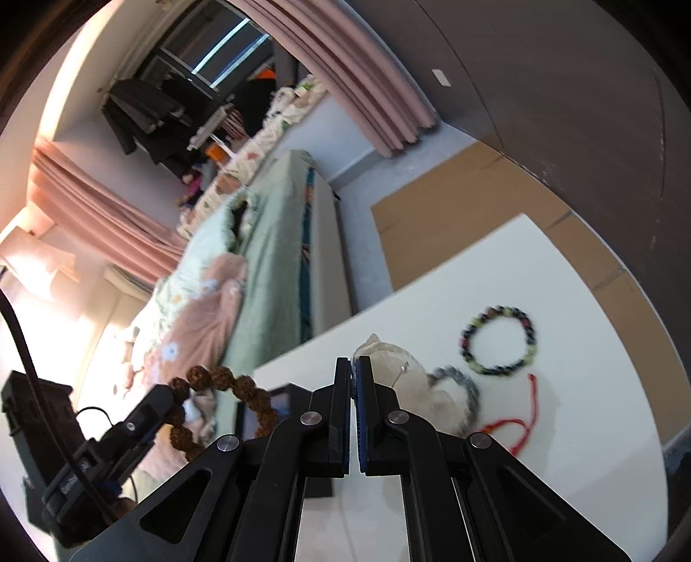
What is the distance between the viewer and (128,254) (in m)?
1.61

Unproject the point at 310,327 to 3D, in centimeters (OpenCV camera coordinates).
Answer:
(-9.5, 7.4, 64.9)

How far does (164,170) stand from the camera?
187.8 cm

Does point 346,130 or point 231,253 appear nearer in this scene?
point 231,253

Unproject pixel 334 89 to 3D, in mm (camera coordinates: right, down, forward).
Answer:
(-73, -1056, 1045)

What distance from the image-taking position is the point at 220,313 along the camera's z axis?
0.61 m

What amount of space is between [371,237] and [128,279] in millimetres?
2211

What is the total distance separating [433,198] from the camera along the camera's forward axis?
1027 mm

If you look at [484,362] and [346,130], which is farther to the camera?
[346,130]

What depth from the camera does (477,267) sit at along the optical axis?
0.24m

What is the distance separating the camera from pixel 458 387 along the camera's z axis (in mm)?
198

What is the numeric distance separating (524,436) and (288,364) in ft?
0.99

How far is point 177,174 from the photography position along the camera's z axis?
1.69 meters

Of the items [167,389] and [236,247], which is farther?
[236,247]

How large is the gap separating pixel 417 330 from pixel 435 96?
1423 millimetres

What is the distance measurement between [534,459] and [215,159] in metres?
1.99

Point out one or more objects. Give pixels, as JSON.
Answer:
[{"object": "red string", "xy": [516, 426]}, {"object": "dark beaded bracelet", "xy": [501, 340]}]

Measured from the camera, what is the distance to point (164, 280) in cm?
126.9
